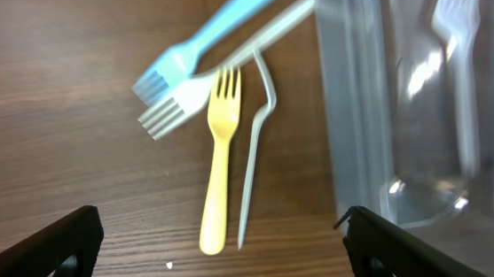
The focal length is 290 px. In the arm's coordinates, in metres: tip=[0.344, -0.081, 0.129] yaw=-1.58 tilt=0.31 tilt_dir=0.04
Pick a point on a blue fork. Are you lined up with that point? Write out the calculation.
Blue fork: pixel (173, 68)
Spot straight below the gripper: (225, 134)
Gap right in the image ≈ -0.042 m
Gap up in the image ≈ 0.053 m
Image right, in the arm's axes = (cos(yaw), sin(yaw)) = (cos(-1.58), sin(-1.58)) = (-0.009, -1.000)
Image up, in the arm's axes = (-sin(yaw), cos(yaw)) = (1.000, -0.009)
Move = gap right · image right + gap up · image up = -0.042 · (-0.009, -1.000) + 0.053 · (1.000, -0.009) = (0.053, 0.042) m
New position = tip + move = (0.344, -0.081) + (0.053, 0.042) = (0.397, -0.039) m
Distance to move = √(0.053² + 0.042²) = 0.068 m
Lined up (within 0.02 m)? 0.068 ≥ 0.02, so no
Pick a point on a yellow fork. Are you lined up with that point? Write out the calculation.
Yellow fork: pixel (223, 108)
Spot straight below the gripper: (225, 134)
Gap right in the image ≈ -0.001 m
Gap up in the image ≈ 0.021 m
Image right, in the arm's axes = (cos(yaw), sin(yaw)) = (cos(-1.58), sin(-1.58)) = (-0.009, -1.000)
Image up, in the arm's axes = (-sin(yaw), cos(yaw)) = (1.000, -0.009)
Move = gap right · image right + gap up · image up = -0.001 · (-0.009, -1.000) + 0.021 · (1.000, -0.009) = (0.021, 0.001) m
New position = tip + move = (0.344, -0.081) + (0.021, 0.001) = (0.365, -0.080) m
Distance to move = √(0.021² + 0.001²) = 0.021 m
Lined up (within 0.02 m)? 0.021 ≥ 0.02, so no
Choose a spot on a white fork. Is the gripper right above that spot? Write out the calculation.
White fork: pixel (183, 103)
Spot straight below the gripper: (225, 134)
Gap right in the image ≈ -0.034 m
Gap up in the image ≈ 0.025 m
Image right, in the arm's axes = (cos(yaw), sin(yaw)) = (cos(-1.58), sin(-1.58)) = (-0.009, -1.000)
Image up, in the arm's axes = (-sin(yaw), cos(yaw)) = (1.000, -0.009)
Move = gap right · image right + gap up · image up = -0.034 · (-0.009, -1.000) + 0.025 · (1.000, -0.009) = (0.025, 0.034) m
New position = tip + move = (0.344, -0.081) + (0.025, 0.034) = (0.369, -0.047) m
Distance to move = √(0.025² + 0.034²) = 0.042 m
Lined up (within 0.02 m)? 0.042 ≥ 0.02, so no
